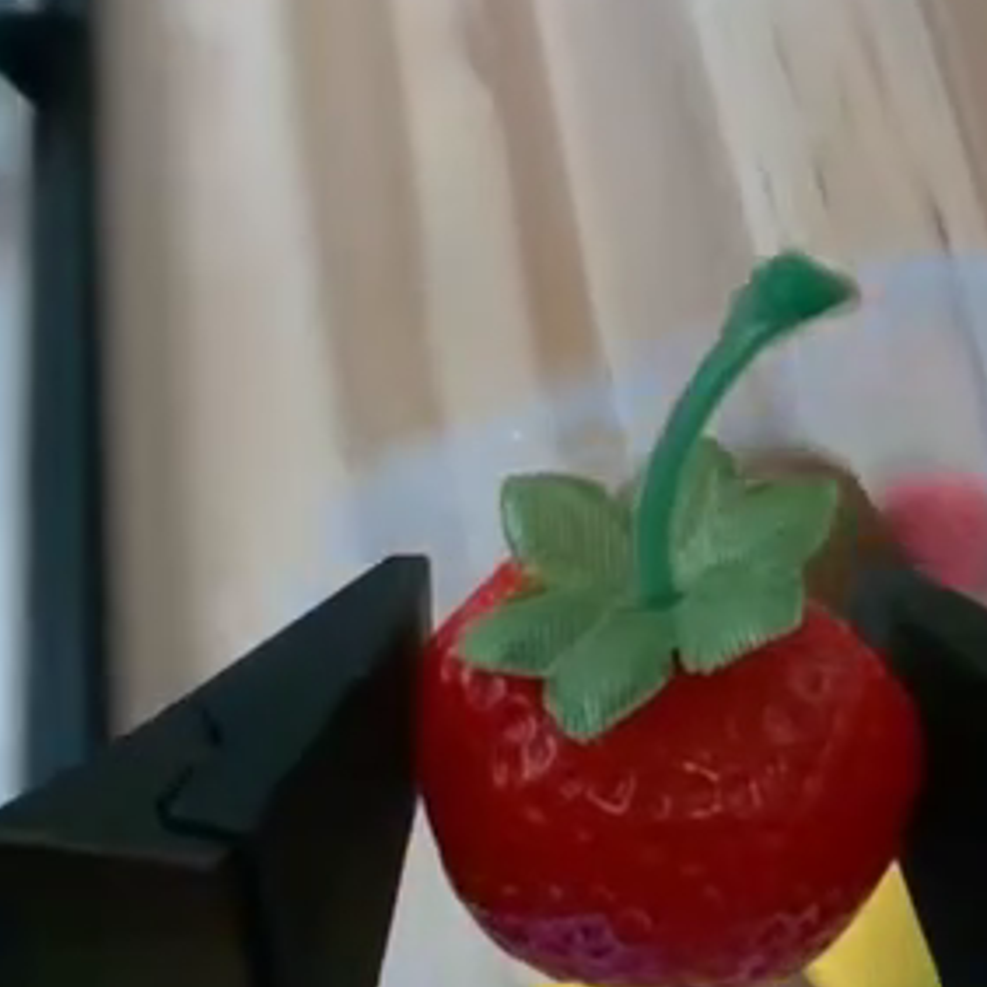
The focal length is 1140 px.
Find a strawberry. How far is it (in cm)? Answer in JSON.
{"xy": [670, 729], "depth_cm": 8.1}
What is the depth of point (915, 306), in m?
0.28
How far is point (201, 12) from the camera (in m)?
0.37
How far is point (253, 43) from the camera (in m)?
0.36
